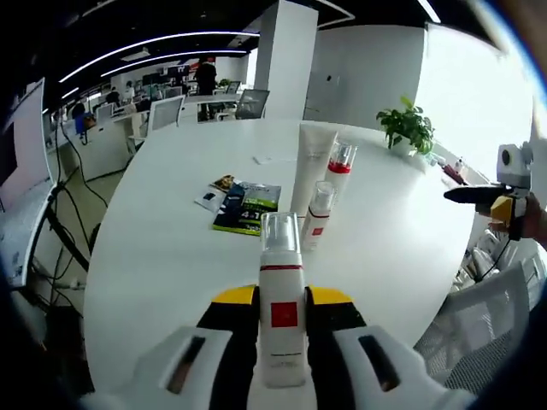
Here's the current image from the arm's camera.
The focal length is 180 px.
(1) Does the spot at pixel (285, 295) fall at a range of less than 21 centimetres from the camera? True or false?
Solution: true
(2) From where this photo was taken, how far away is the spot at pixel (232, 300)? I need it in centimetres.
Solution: Roughly 8.8 centimetres.
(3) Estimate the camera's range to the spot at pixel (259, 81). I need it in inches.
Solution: Looks like 98.5 inches.
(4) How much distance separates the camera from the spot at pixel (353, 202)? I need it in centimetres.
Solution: Looks like 42.0 centimetres.
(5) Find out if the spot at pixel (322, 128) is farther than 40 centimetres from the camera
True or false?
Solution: false
